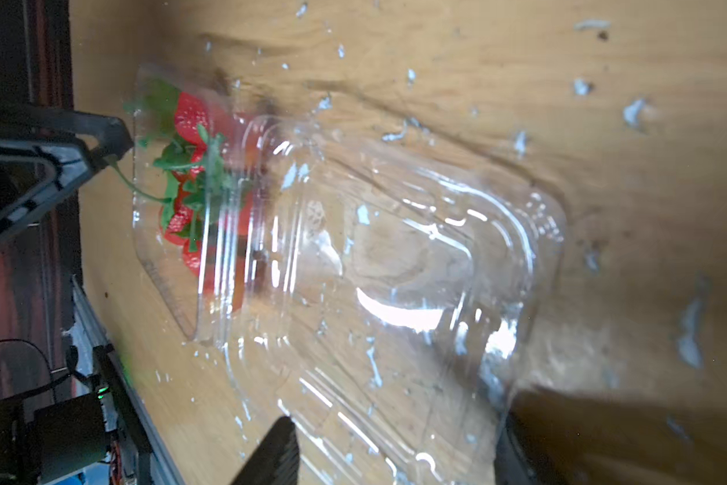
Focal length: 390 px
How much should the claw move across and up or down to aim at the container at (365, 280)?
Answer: 0.2 inches to the left and 0.5 inches up
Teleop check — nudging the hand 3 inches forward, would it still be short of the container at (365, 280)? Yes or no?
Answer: no
